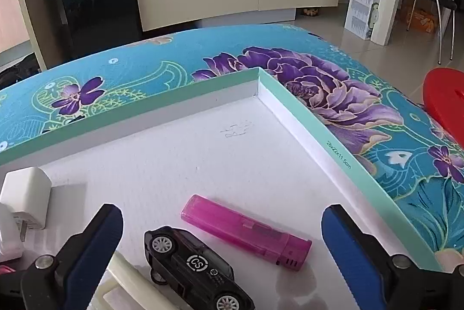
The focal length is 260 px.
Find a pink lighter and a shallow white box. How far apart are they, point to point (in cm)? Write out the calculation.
Pink lighter: pixel (245, 235), depth ~ 14.4 cm
Shallow white box: pixel (307, 114), depth ~ 19.3 cm
Gap across the image ~ 9.0 cm
Depth gap = 19.3 - 14.4 = 4.9 cm
Total distance = sqrt(gap across the image**2 + depth gap**2) = sqrt(9.0**2 + 4.9**2) = 10.2 cm
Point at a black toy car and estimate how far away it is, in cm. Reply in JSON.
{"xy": [198, 275], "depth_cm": 10.8}
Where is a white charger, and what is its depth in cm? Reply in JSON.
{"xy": [25, 189], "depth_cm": 15.1}
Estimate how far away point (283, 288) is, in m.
0.128
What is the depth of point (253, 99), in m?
0.250
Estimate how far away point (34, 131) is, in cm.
23.3
